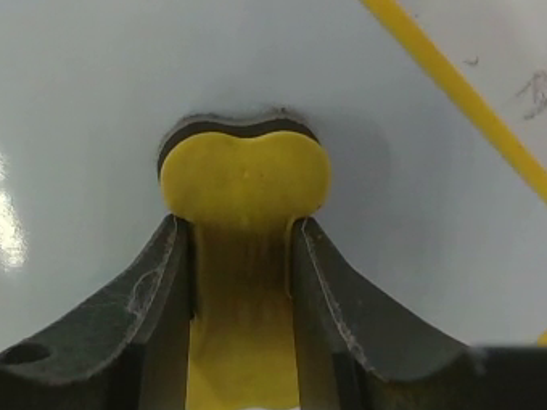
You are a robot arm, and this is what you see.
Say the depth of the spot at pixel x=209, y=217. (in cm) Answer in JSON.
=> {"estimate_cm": 13.7}
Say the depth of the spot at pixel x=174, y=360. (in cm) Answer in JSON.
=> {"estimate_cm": 10.2}
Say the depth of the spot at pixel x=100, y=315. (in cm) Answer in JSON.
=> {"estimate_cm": 8.9}
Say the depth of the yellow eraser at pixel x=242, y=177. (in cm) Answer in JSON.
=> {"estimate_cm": 13.5}
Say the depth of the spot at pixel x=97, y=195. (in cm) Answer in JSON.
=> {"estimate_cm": 14.9}
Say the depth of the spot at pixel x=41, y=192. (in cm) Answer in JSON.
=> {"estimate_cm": 14.6}
